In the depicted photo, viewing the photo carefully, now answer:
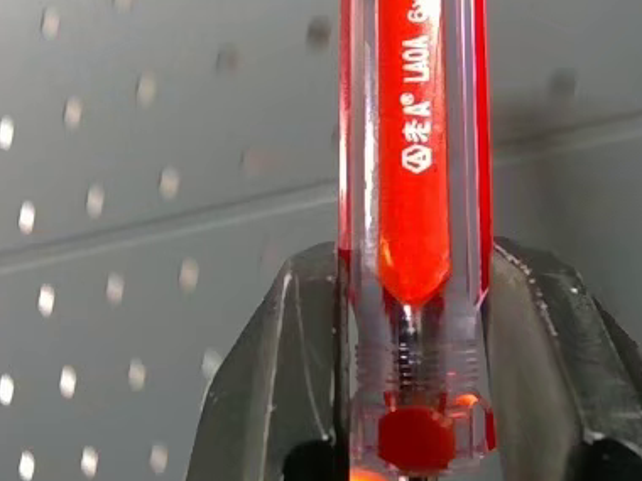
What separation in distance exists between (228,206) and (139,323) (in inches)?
1.60

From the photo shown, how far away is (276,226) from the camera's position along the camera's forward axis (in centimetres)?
16.0

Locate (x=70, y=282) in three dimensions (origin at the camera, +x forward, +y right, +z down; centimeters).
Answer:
(18.4, -6.8, 1.1)

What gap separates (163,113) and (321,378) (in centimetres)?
11.7

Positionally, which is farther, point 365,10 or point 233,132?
point 233,132

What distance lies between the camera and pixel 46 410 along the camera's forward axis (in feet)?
0.623

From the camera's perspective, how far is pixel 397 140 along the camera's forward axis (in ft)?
0.305

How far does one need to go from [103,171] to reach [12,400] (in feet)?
0.236

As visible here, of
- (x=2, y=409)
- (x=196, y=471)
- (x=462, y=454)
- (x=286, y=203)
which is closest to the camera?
(x=196, y=471)

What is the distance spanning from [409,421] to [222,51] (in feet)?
0.352

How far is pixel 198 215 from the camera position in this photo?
169 millimetres

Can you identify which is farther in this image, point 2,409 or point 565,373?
point 2,409

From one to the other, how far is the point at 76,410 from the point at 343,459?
0.141 meters

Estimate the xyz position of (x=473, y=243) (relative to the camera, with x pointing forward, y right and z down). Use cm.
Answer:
(9.2, 2.1, 0.0)

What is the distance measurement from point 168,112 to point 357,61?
83mm

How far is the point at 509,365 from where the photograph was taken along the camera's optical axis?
82mm

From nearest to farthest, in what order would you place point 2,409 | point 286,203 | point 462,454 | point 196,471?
point 196,471
point 462,454
point 286,203
point 2,409

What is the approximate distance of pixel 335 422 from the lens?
66 millimetres

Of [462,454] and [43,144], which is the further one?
[43,144]

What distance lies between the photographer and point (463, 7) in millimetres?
96

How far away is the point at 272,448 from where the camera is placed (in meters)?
0.063

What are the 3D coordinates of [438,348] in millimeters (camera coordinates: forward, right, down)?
(91, 16, 15)

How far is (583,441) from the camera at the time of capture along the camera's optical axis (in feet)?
0.203
